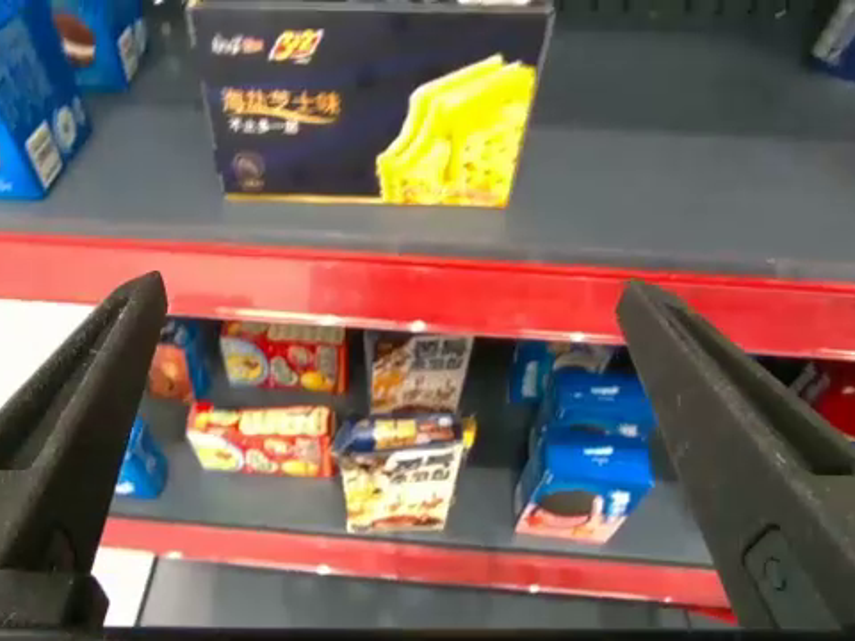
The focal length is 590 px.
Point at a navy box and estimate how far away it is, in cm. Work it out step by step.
Pixel: (373, 98)
Opposite edges: (205, 98), (531, 105)
Span in the image = sqrt((531 - 205)^2 + (105 - 98)^2) = 326 px
True span ≈ 15.5 cm
Depth = focal length * true span / span in the image = 590 * 15.5 / 326 = 28.1 cm
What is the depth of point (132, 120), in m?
0.371
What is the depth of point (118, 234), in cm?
30.4
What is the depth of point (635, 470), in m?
0.529
